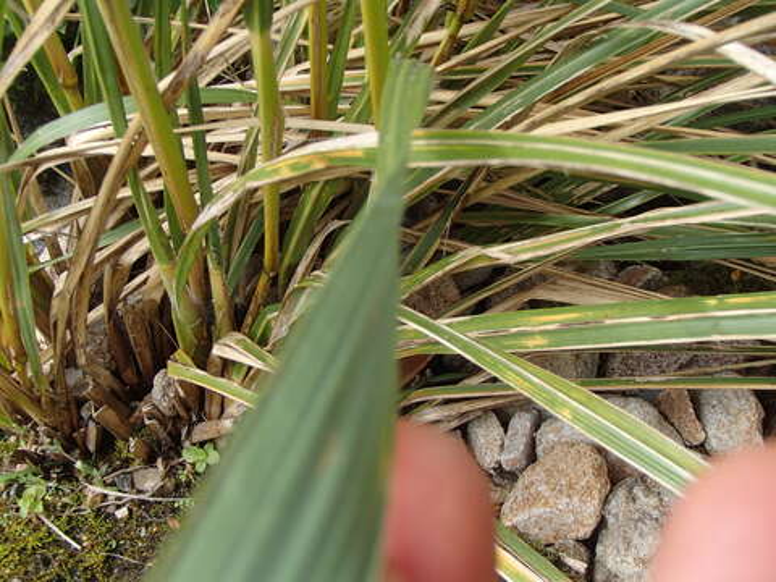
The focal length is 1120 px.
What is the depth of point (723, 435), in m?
0.46
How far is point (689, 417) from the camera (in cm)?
46.7
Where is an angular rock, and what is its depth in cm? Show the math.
Position in the image: (613, 461)
Edge pixels: (537, 443), (673, 427)
Size in the image = √((673 - 537)² + (443 - 427)²) = 137 px
True size ≈ 5.7 cm
Depth = focal length · true size / size in the image = 1120 · 5.7 / 137 = 46.6 cm
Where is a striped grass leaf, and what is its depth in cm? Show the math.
Position in the image: (574, 408)
Edge pixels: (400, 307), (694, 476)
Size in the image = √((694 - 400)² + (476 - 307)²) = 339 px
True size ≈ 10.9 cm
Depth = focal length · true size / size in the image = 1120 · 10.9 / 339 = 36.0 cm
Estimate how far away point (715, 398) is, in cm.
47.3
